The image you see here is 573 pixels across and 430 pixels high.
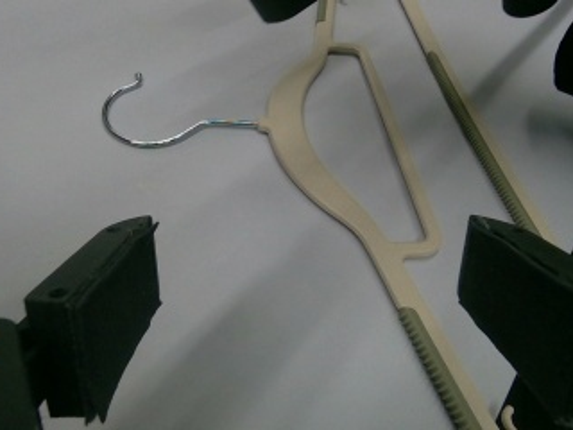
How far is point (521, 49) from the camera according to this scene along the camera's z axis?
28.9cm

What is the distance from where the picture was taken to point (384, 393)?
134 millimetres

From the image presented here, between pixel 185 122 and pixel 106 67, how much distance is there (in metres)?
0.060

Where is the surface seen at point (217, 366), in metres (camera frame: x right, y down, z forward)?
(-0.023, 0.051, 0.130)

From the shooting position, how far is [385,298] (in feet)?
0.506

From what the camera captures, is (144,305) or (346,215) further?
(346,215)

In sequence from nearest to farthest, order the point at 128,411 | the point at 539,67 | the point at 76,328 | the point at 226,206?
the point at 76,328
the point at 128,411
the point at 226,206
the point at 539,67

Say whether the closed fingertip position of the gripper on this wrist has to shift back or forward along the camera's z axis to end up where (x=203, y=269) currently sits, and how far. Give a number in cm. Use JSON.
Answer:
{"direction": "forward", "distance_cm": 3.5}

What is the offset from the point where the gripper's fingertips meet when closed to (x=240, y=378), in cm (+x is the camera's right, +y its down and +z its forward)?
(-2.0, 4.7, 1.5)

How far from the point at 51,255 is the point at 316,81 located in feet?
0.544

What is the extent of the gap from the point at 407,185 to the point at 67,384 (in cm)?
16.5

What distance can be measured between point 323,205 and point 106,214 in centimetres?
9.2

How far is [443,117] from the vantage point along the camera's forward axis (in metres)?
0.228

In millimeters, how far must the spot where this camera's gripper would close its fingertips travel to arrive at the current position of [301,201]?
63

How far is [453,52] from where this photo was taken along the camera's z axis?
0.888 ft

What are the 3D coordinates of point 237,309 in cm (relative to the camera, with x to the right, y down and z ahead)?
(-1.8, 3.5, 14.2)

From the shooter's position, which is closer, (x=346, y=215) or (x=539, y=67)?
(x=346, y=215)

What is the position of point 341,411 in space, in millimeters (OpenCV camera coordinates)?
(18, 65, 128)

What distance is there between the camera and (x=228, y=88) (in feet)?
0.696

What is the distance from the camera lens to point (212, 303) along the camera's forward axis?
14.2 centimetres

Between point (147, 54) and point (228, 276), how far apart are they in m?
0.147

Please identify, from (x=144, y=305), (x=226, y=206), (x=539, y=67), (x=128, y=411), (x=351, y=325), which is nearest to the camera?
(x=144, y=305)

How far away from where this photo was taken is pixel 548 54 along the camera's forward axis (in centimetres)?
29.0

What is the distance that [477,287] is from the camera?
3.57 inches

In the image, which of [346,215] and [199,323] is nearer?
[199,323]

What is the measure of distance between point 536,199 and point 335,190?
0.106 m

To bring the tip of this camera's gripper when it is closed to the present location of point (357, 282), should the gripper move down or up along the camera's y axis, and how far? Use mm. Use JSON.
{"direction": "down", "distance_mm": 19}
